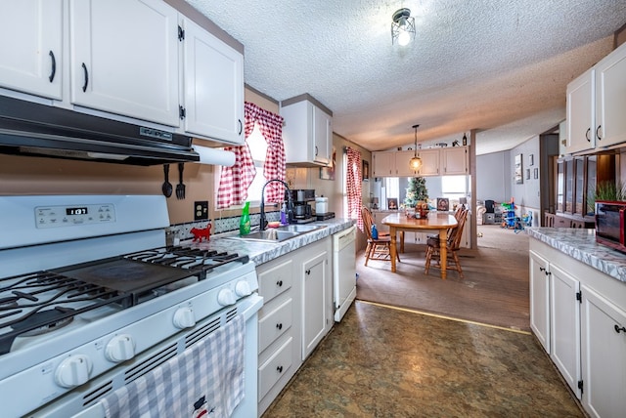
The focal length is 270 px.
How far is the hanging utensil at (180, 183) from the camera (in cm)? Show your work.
Edges: (180, 163), (180, 199)
Real size ≈ 22.7 cm
Apparent size = 199 − 163 = 36 px
Depth = focal length × real size ÷ apparent size = 270 × 22.7 ÷ 36 = 170.2 cm
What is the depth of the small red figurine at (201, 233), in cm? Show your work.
Edges: (190, 232), (211, 232)
Real size ≈ 12.6 cm
Apparent size = 211 − 190 = 21 px
Depth = focal length × real size ÷ apparent size = 270 × 12.6 ÷ 21 = 162.0 cm
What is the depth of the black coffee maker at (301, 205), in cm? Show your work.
Edges: (303, 189), (303, 222)
Real size ≈ 33.1 cm
Apparent size = 222 − 189 = 33 px
Depth = focal length × real size ÷ apparent size = 270 × 33.1 ÷ 33 = 270.8 cm
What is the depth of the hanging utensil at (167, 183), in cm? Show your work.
Edges: (167, 163), (167, 198)
Real size ≈ 20.1 cm
Apparent size = 198 − 163 = 35 px
Depth = focal length × real size ÷ apparent size = 270 × 20.1 ÷ 35 = 155.1 cm
